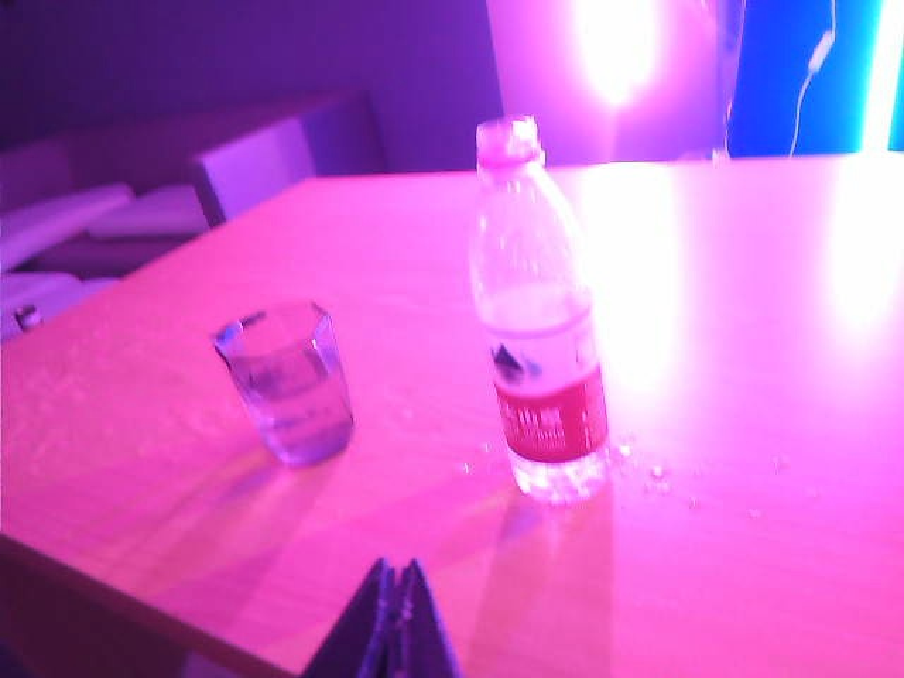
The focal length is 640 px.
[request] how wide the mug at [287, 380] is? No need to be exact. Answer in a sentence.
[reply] I'd estimate 3 inches.
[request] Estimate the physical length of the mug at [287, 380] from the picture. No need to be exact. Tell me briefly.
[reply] 5 inches or so.
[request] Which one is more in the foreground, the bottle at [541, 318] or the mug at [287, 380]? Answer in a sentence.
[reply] The bottle is closer to the camera.
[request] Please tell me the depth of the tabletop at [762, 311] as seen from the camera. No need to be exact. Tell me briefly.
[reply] Looks like 21 inches.
